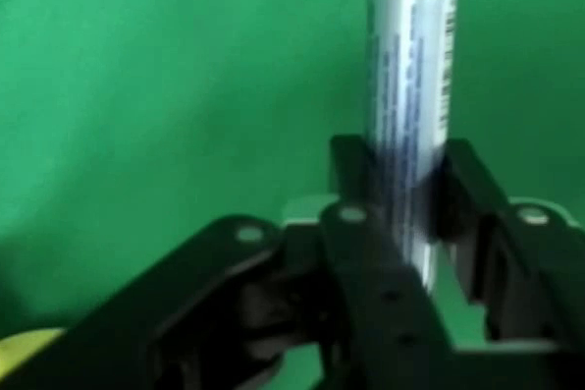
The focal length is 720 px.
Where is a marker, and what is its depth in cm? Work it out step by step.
Pixel: (412, 52)
Edges: (371, 113), (449, 113)
Apparent span = 449 - 371 = 78 px
Real span ≈ 1.7 cm
Depth = focal length · real span / apparent span = 720 · 1.7 / 78 = 15.7 cm
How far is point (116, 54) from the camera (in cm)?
23.2
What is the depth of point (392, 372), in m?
0.081
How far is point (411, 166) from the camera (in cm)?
15.6
